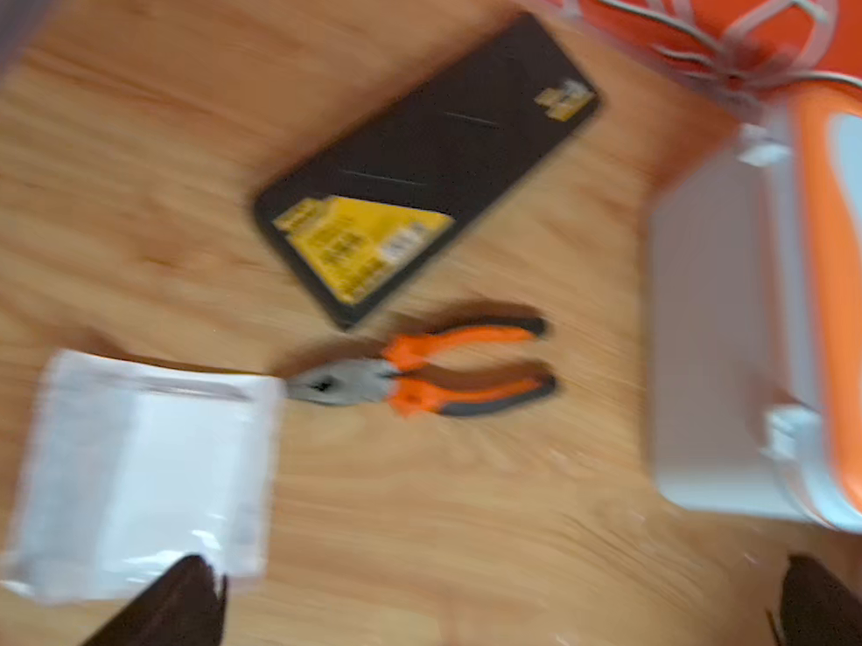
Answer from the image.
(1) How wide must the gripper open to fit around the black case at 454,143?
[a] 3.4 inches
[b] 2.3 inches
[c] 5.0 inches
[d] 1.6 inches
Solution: a
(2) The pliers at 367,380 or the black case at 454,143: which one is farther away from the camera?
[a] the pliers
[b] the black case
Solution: b
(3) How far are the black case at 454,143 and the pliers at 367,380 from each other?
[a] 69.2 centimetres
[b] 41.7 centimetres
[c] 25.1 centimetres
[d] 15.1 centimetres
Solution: d
